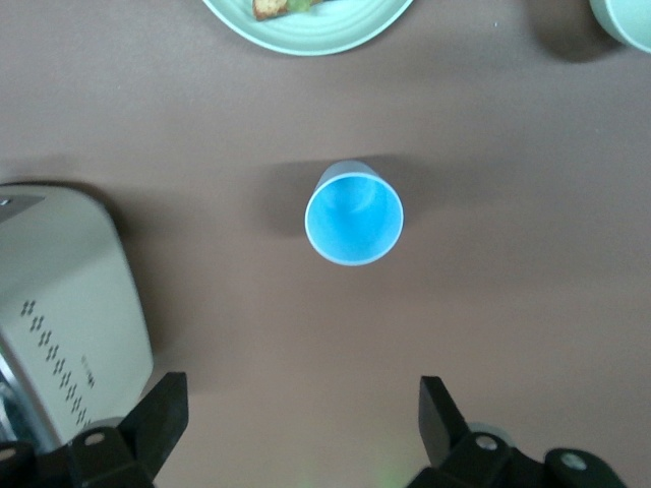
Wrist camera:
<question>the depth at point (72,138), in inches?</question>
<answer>14.1 inches.</answer>
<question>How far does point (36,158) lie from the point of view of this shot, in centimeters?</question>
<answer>36.4 centimeters.</answer>
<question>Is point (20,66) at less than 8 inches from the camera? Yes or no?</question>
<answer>No.</answer>
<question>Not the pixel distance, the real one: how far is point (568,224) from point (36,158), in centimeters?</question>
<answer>52.4 centimeters.</answer>
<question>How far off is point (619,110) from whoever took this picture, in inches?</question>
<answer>13.9 inches.</answer>
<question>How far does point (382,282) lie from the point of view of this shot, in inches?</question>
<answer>17.0 inches.</answer>
